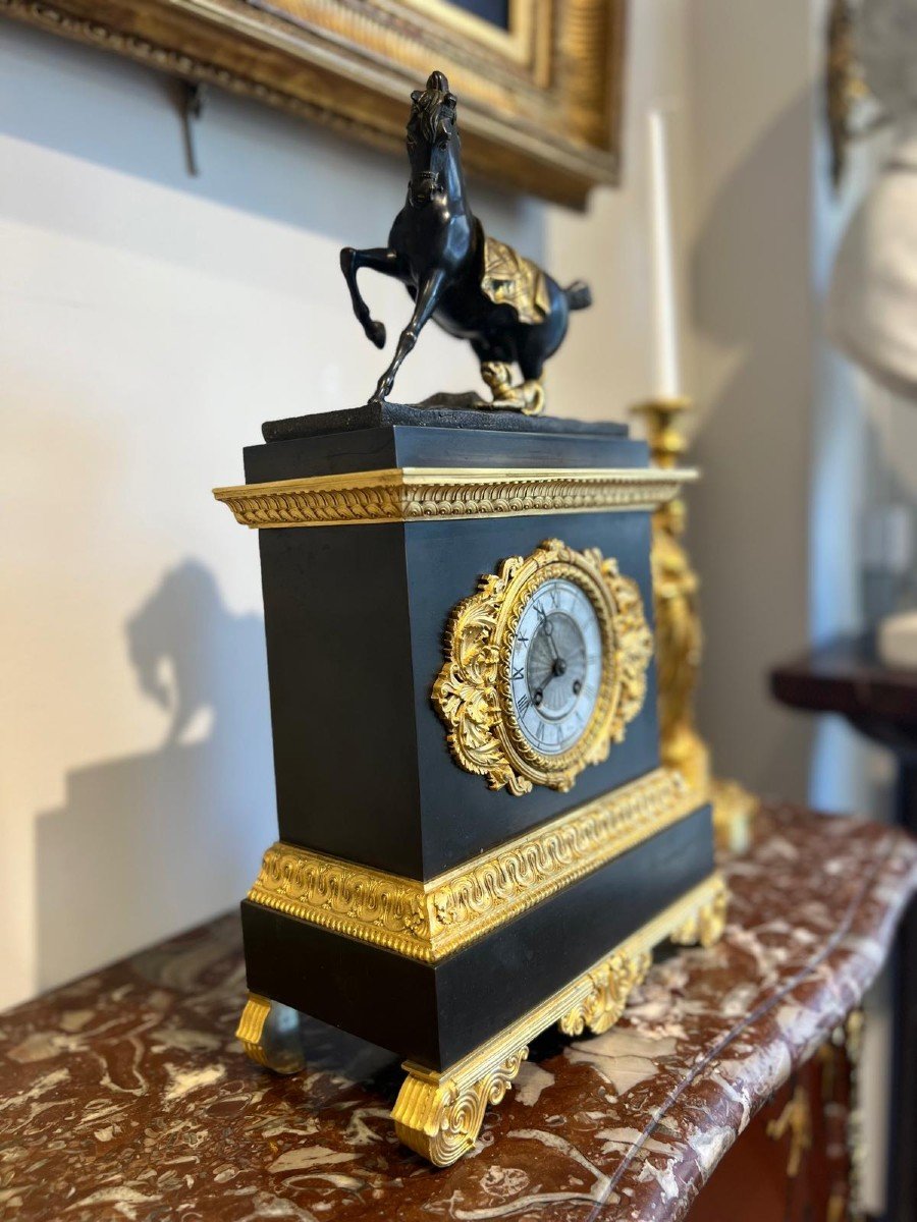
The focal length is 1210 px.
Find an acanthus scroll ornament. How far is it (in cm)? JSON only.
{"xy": [491, 654], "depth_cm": 55.7}
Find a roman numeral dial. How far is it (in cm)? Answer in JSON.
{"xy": [555, 666], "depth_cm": 59.9}
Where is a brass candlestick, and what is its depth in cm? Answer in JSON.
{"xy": [683, 635], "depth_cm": 87.0}
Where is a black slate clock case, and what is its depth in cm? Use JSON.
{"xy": [398, 734], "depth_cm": 53.4}
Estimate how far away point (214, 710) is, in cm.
74.8
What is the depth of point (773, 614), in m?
1.123
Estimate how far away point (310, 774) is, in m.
0.577
